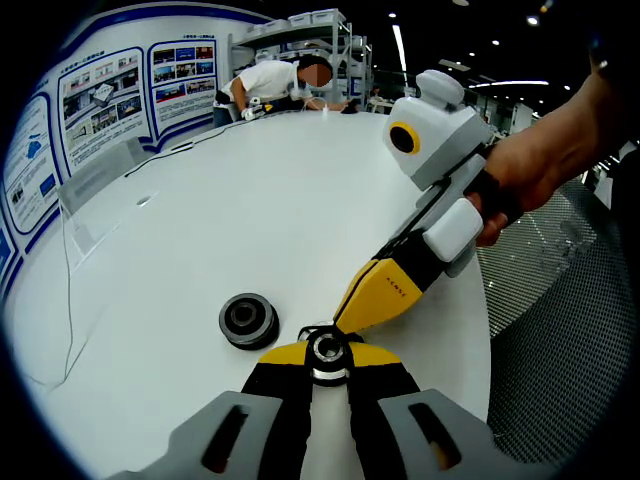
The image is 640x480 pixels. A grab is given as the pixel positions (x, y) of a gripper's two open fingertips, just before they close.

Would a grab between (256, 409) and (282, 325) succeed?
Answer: No

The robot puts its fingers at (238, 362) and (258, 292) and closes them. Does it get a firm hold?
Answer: Yes

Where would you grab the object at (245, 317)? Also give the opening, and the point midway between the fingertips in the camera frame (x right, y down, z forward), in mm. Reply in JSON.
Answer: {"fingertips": [[215, 345], [286, 304]], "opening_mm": 66, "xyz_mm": [-56, 61, 145]}

